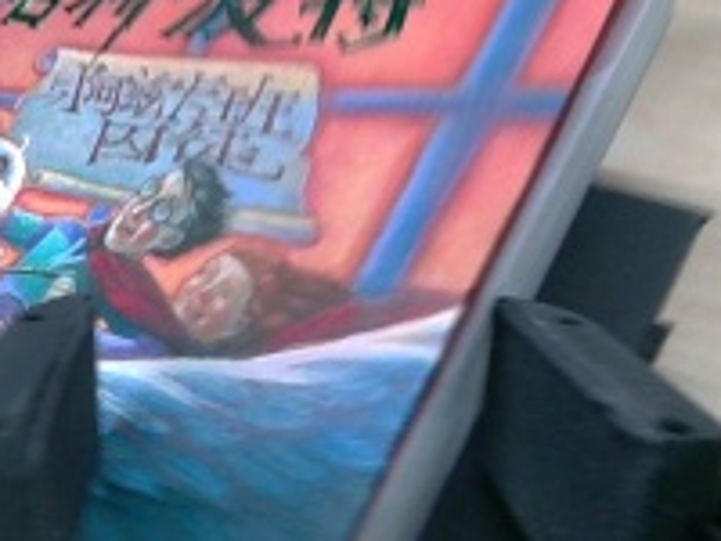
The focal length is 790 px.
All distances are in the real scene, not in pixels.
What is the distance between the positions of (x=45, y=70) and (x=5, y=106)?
0.037 ft

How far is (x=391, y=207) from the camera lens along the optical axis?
0.097 metres

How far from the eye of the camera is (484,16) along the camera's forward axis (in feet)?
0.357

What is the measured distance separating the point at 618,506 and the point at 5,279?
0.090m

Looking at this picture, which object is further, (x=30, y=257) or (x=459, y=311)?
(x=30, y=257)

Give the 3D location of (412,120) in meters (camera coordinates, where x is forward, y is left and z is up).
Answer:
(0.103, -0.006, 0.019)

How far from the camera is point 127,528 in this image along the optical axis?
8.1 cm

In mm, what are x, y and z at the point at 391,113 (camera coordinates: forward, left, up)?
(105, -3, 20)

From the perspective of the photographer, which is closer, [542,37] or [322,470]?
[322,470]

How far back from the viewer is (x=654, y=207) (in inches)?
5.29

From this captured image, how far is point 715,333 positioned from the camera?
162 mm

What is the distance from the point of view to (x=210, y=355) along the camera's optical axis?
0.092 meters

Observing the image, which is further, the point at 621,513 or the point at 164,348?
the point at 164,348

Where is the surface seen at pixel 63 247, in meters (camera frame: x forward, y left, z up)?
(0.114, 0.045, 0.004)

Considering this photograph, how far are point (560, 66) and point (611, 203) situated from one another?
0.041 metres

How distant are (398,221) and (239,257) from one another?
2.0 cm

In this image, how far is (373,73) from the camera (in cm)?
11.1

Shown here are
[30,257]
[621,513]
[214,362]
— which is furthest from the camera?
[30,257]

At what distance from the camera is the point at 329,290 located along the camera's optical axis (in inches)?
3.67

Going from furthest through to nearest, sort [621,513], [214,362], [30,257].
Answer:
[30,257] > [214,362] > [621,513]

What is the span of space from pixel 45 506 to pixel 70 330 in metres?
0.024

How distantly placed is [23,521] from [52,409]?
0.038ft

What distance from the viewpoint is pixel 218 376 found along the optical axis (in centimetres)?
9.0
